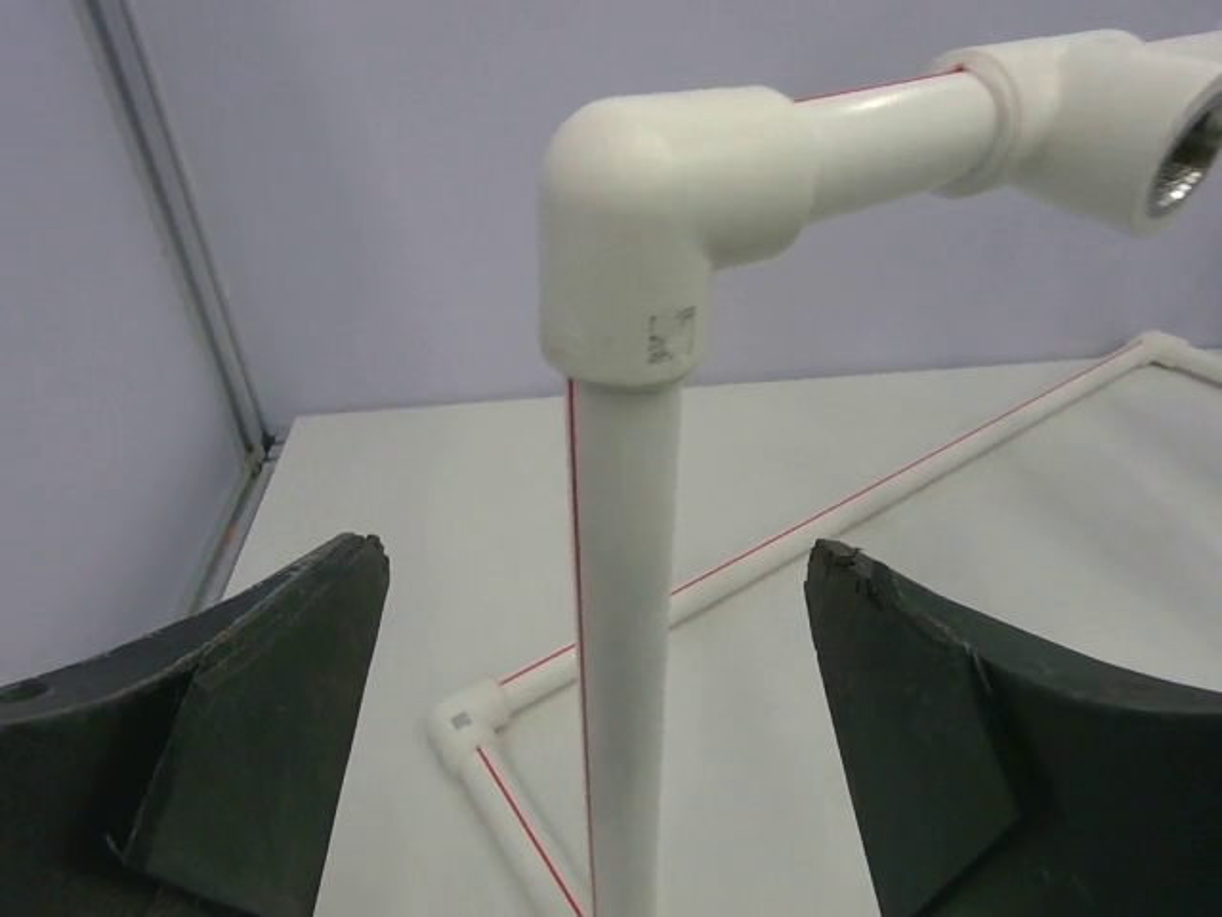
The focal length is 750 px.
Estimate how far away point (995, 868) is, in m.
0.079
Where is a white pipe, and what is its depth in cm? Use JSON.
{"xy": [537, 858], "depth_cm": 39.5}
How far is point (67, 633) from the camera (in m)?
0.482
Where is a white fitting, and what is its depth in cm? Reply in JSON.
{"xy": [669, 190], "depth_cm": 12.5}
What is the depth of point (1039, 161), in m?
0.182
